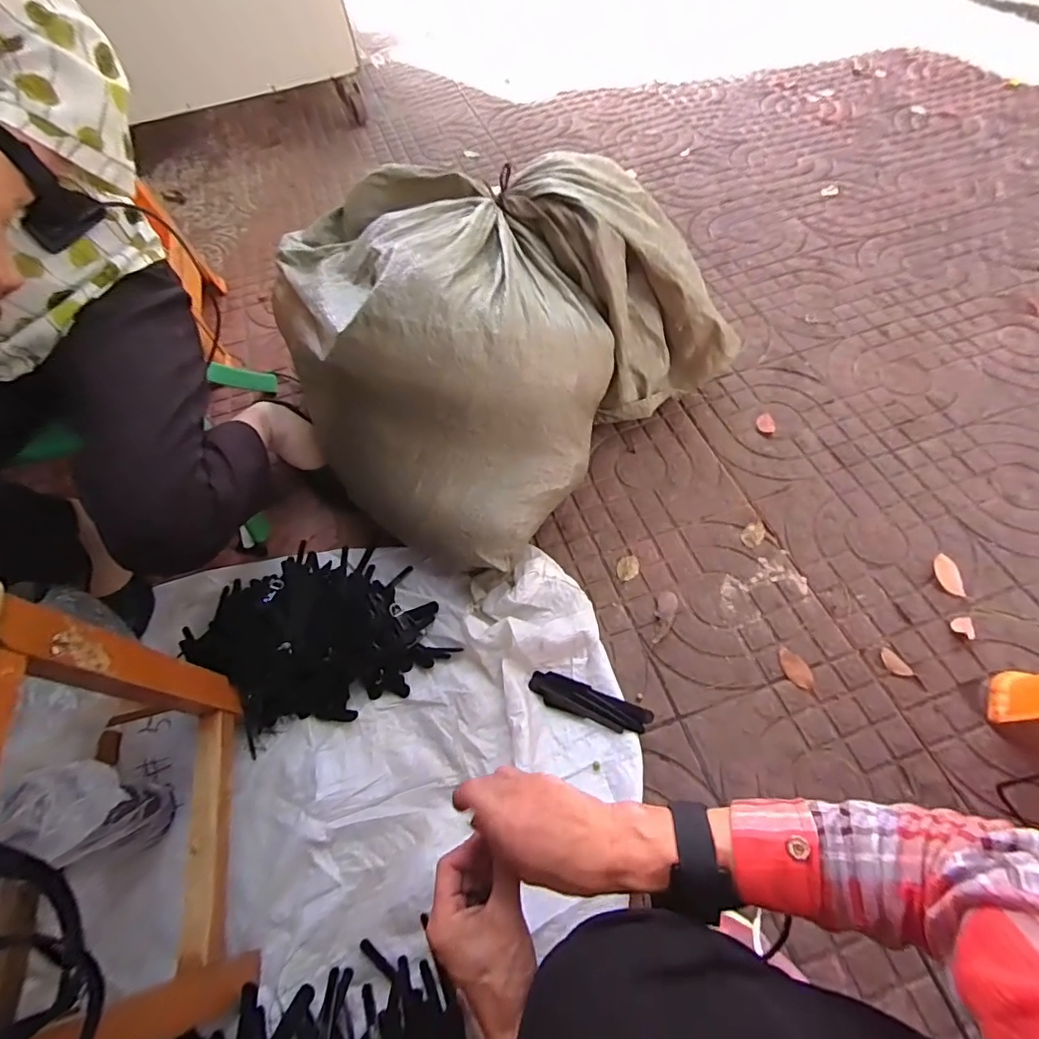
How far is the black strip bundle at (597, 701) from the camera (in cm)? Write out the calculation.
Endpoints: (529, 680), (649, 726)
Actual size: about 15.9 cm
Size in pixels = sqrt((649 - 529)^2 + (726 - 680)^2) = 129 px
Focal length: about 510 px
Distance = focal length * actual size / size in pixels = 510 * 15.9 / 129 = 62.9 cm
